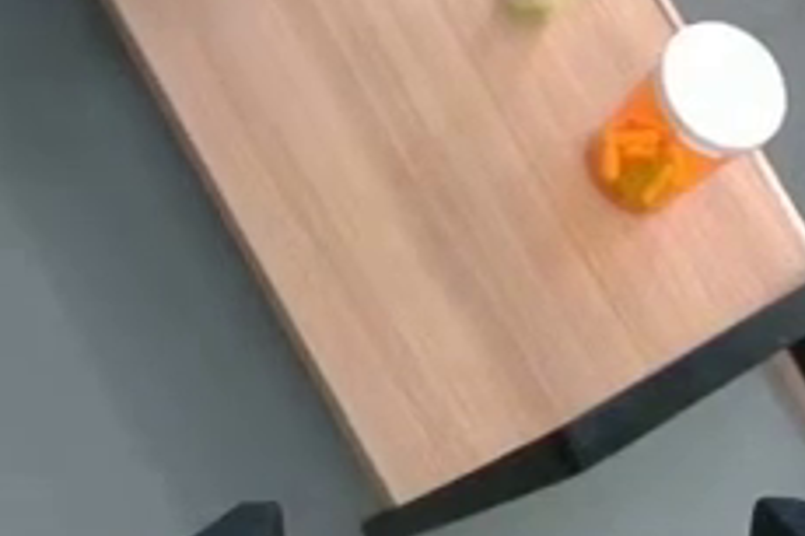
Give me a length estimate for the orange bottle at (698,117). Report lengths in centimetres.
Approximately 7.5 cm.

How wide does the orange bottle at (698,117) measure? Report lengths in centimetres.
I'd estimate 3.7 cm.

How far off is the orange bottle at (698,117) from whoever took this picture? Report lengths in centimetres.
Depth: 36.1 cm.

